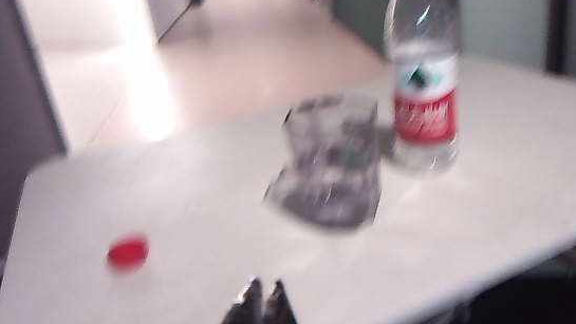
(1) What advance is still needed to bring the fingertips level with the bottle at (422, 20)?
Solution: ~36.1cm
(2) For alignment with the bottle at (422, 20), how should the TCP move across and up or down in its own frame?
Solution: 10.7cm right, 6.5cm down
